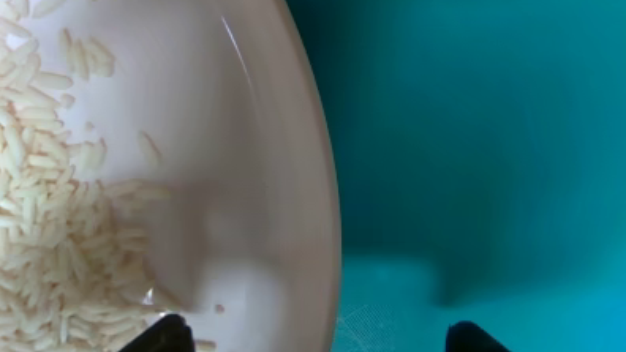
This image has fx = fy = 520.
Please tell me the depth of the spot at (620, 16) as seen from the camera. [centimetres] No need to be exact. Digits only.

9

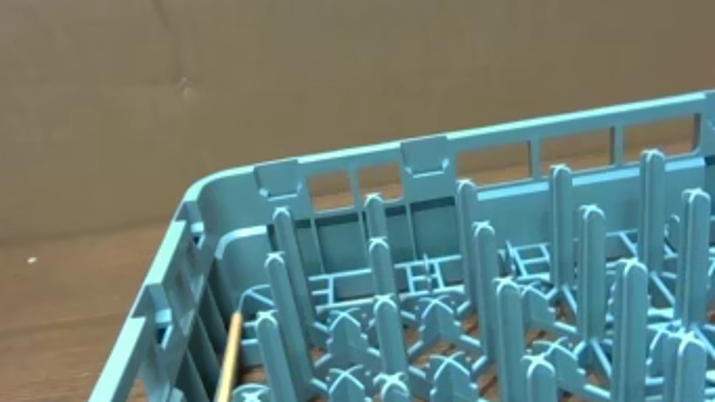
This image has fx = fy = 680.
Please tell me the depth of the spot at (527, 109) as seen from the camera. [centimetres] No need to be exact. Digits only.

62

